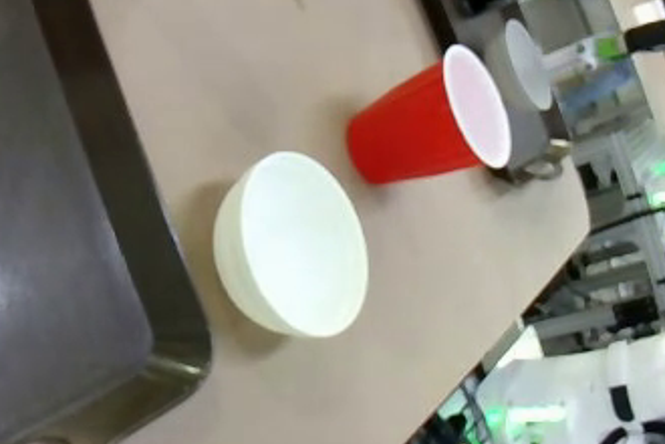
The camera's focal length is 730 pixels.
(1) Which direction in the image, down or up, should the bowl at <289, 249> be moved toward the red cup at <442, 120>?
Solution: up
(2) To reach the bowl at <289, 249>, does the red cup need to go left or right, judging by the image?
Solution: left
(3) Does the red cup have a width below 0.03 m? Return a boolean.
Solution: false
